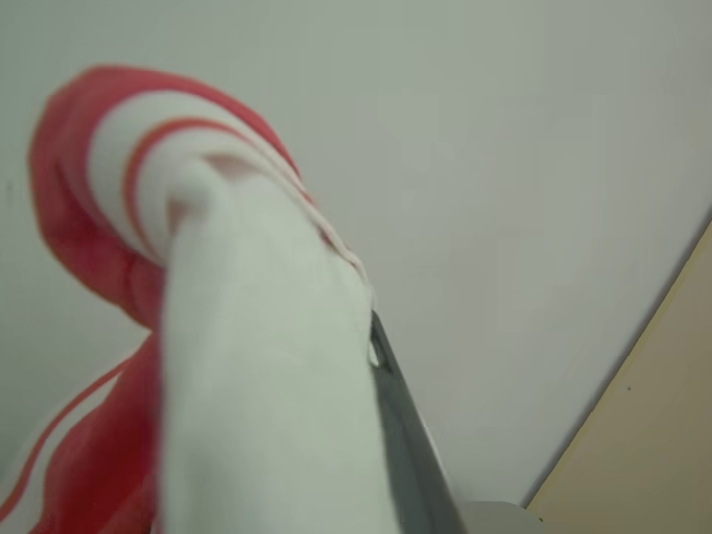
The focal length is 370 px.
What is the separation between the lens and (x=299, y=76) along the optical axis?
16.92 inches

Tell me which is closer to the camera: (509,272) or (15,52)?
(15,52)

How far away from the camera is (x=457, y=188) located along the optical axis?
560mm

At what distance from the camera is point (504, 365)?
2.409 ft

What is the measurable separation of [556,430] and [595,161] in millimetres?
711

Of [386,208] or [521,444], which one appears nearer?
[386,208]

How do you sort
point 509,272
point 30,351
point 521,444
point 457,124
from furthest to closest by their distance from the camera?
point 521,444 → point 509,272 → point 457,124 → point 30,351

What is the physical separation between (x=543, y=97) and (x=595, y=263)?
0.31m

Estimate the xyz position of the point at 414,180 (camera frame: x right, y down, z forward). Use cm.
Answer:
(8.1, -12.3, 52.9)

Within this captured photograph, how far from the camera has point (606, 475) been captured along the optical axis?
75.2 centimetres

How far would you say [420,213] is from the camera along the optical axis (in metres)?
0.55

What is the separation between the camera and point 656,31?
0.53 metres

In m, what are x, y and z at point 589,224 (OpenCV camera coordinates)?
(0.401, -0.073, 0.627)

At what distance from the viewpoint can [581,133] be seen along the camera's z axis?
1.821ft

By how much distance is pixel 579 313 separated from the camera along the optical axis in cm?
76.0

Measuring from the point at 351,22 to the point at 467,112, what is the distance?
19.9cm

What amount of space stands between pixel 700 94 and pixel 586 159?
0.652ft

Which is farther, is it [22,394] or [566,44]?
[566,44]

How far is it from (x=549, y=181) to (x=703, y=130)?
253 mm

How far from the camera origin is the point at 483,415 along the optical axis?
76.1cm

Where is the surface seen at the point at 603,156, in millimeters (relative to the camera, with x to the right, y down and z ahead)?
(389, -174, 579)

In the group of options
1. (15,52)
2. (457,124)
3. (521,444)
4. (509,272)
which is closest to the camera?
(15,52)

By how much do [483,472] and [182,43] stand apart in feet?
3.25
